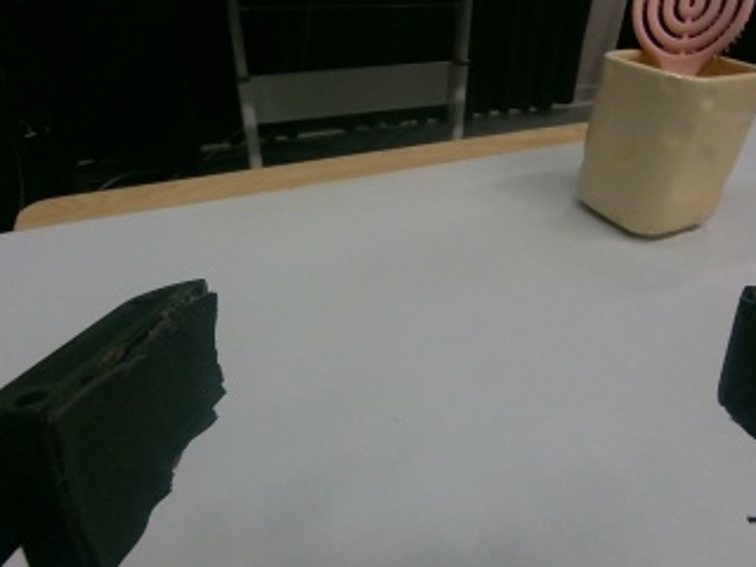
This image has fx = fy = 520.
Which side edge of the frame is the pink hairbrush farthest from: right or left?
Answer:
left
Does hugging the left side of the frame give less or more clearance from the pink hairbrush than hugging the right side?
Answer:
more
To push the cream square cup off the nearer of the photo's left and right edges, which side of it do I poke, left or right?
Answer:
left
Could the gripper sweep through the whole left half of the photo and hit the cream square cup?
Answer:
no
